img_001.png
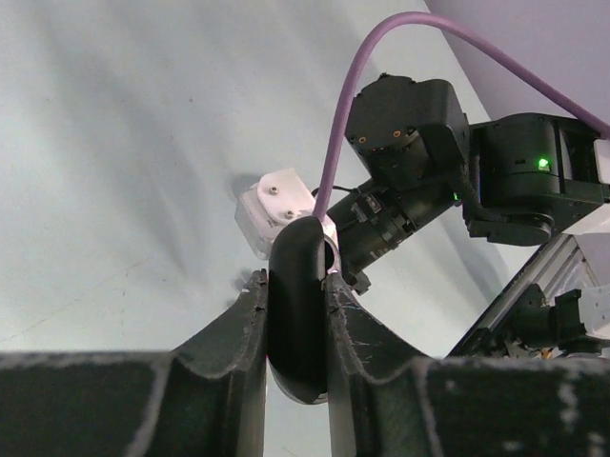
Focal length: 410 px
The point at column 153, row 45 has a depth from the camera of 47 centimetres.
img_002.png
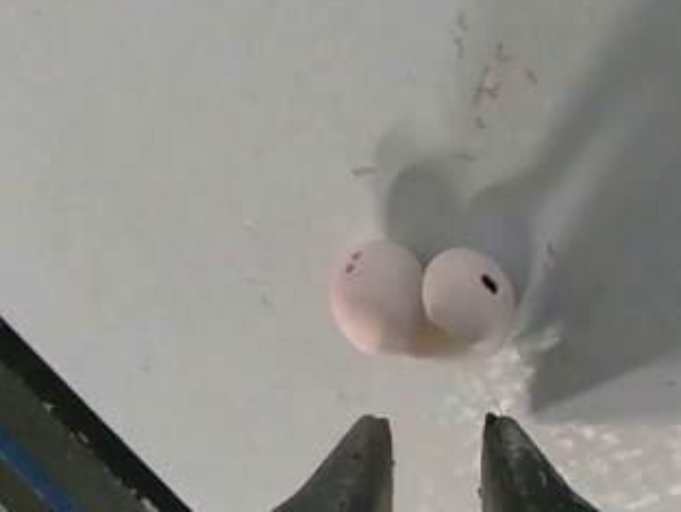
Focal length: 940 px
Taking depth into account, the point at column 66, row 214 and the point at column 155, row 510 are 11 centimetres apart.
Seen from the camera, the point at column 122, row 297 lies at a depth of 22 centimetres.
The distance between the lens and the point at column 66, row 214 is 21 centimetres.
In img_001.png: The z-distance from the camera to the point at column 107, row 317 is 37 centimetres.
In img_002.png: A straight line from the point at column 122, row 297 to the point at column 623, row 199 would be 13 centimetres long.
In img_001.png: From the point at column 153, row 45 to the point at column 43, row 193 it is 22 centimetres.
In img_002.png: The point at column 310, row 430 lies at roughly 20 centimetres from the camera.
